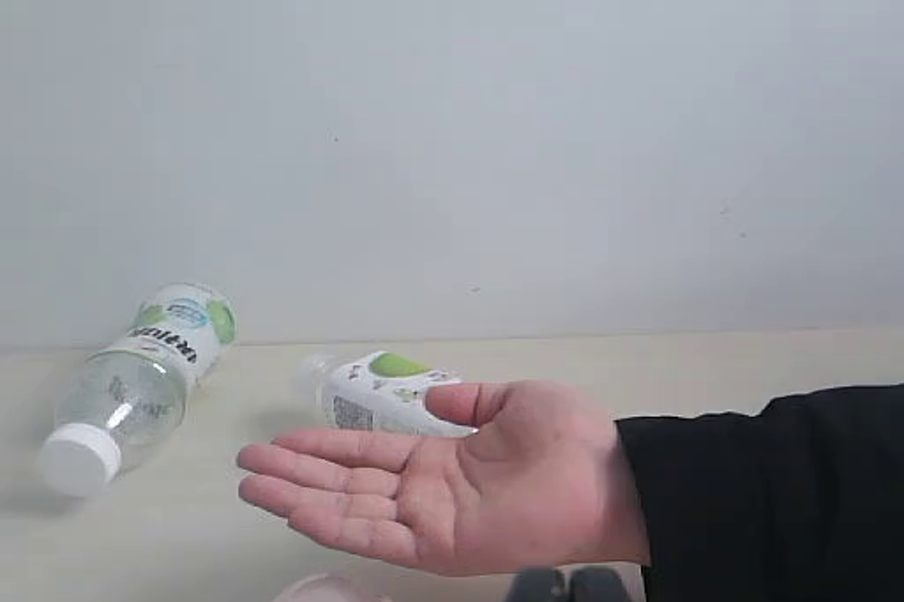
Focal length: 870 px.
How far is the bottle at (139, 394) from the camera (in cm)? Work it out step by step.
Actual size ≈ 6.3 cm
Endpoints: (99, 354), (172, 427)
Size in the image = √((172 − 99)² + (427 − 354)²) = 103 px
Distance from the camera = focal length × actual size ÷ size in the image = 870 × 6.3 ÷ 103 = 53.2 cm
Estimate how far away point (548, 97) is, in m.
0.610
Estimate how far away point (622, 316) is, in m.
0.695
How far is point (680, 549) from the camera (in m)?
0.316
